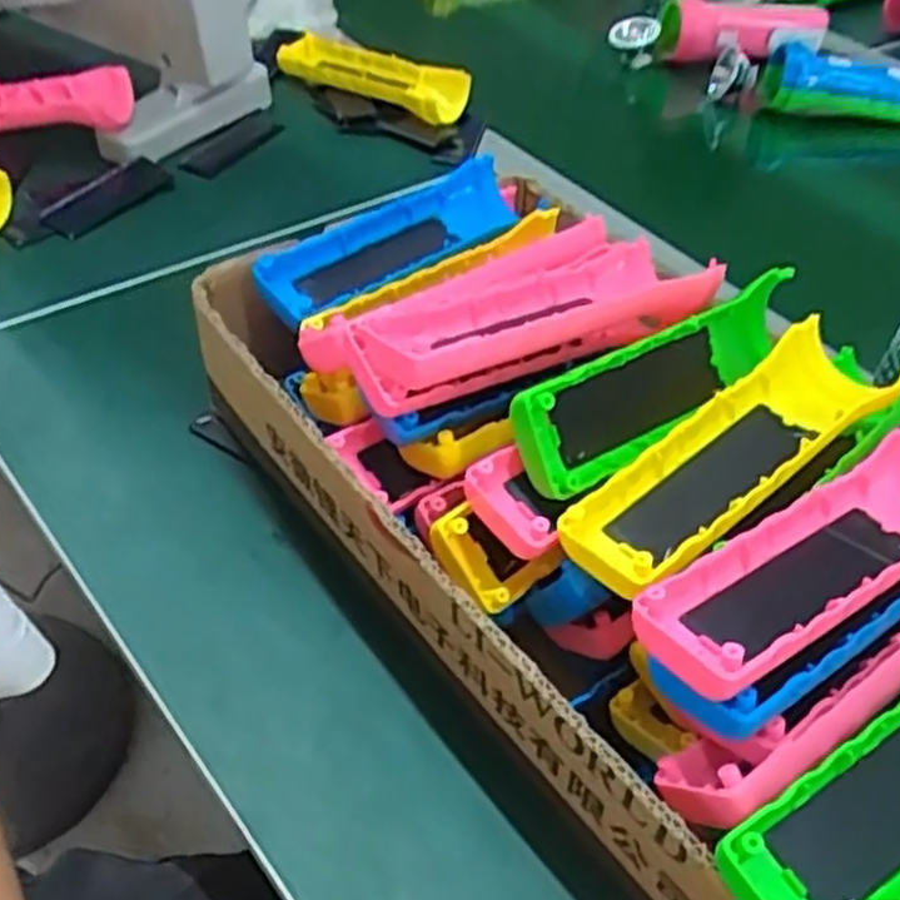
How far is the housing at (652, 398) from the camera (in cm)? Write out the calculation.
Endpoints: (508, 419), (792, 277)
Actual span: about 12.7 cm
Span in pixels = sqrt((792 - 508)^2 + (419 - 277)^2) = 318 px
Focal length: about 920 px
Depth = focal length * actual span / span in pixels = 920 * 12.7 / 318 = 36.7 cm
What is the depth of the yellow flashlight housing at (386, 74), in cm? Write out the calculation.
Endpoints: (276, 53), (468, 101)
Actual span: about 15.3 cm
Span in pixels = sqrt((468 - 276)^2 + (101 - 53)^2) = 198 px
Depth = focal length * actual span / span in pixels = 920 * 15.3 / 198 = 71.1 cm
